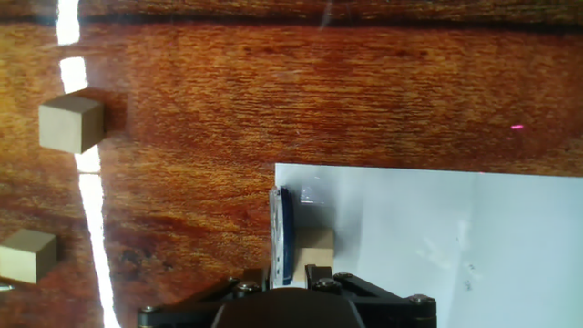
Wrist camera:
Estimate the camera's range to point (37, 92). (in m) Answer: 0.305 metres
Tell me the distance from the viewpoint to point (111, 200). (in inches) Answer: 13.1 inches
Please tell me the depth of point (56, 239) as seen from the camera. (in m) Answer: 0.348 metres
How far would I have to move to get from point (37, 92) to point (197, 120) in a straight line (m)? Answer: 0.119 metres
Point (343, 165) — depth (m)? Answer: 0.309 metres
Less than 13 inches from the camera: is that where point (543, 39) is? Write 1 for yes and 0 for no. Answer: 1
